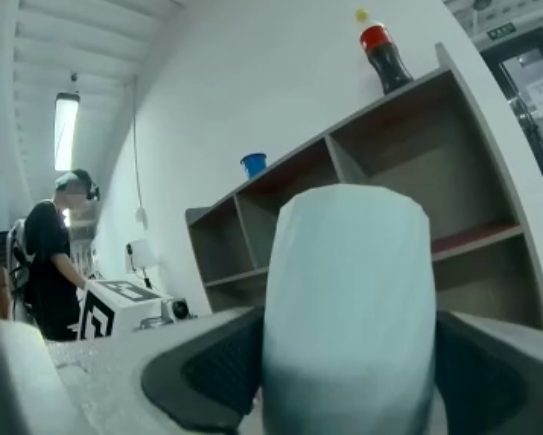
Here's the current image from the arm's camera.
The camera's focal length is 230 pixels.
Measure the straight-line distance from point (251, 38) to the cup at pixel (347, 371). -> It's about 98.7 cm.
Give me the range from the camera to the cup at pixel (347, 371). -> That's 6.2 cm.
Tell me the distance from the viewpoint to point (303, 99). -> Maybe 59.5 cm.
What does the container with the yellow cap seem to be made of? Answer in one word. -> Plastic
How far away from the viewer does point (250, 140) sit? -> Estimated at 76.7 cm.
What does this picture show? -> A gripper holds a pale, rounded object up close, with a shelf unit against a white wall behind it and someone in a dark top and cap standing at the left.
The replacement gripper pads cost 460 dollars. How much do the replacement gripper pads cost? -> 460 dollars
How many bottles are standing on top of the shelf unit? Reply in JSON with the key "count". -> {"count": 1}
